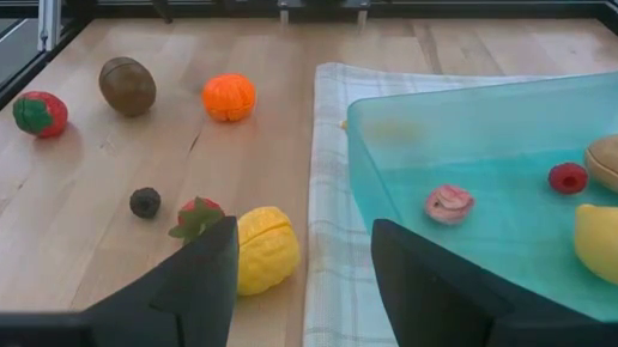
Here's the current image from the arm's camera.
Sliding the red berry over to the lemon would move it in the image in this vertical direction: down.
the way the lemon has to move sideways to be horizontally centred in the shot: left.
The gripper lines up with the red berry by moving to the right.
